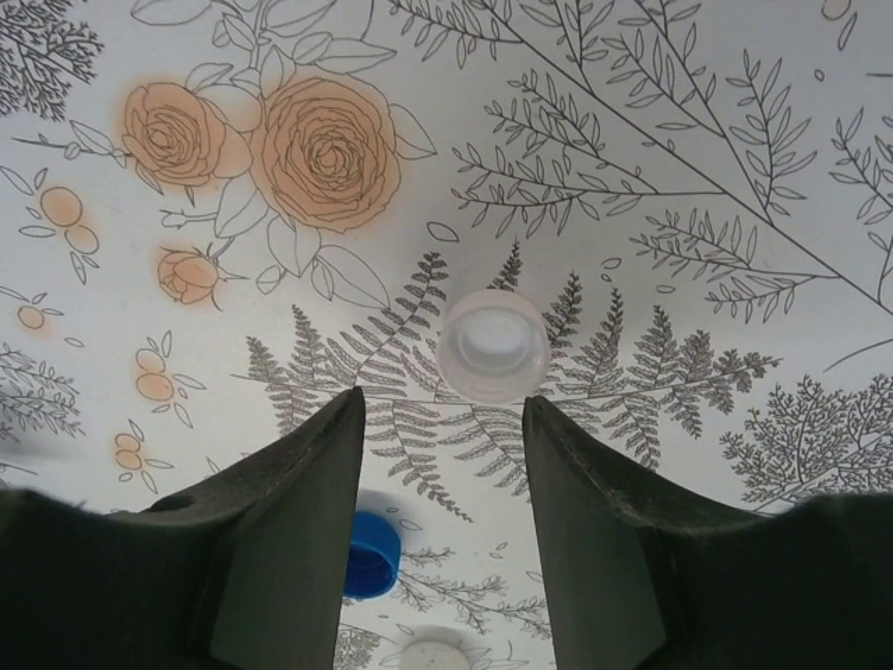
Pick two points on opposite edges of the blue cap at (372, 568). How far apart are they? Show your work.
True span ≈ 3.0 cm
Endpoints: (368, 598), (380, 517)
Span in the image = √((380 − 368)² + (598 − 517)²) = 82 px
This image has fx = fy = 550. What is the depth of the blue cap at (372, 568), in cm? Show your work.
Depth = focal length × true span ÷ span in the image = 550 × 3.0 ÷ 82 = 20.1 cm
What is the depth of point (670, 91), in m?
0.129
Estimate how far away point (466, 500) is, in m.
0.191
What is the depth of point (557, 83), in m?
0.130
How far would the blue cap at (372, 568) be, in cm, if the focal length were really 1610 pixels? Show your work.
Depth = focal length × true span ÷ span in the image = 1610 × 3.0 ÷ 82 = 58.9 cm
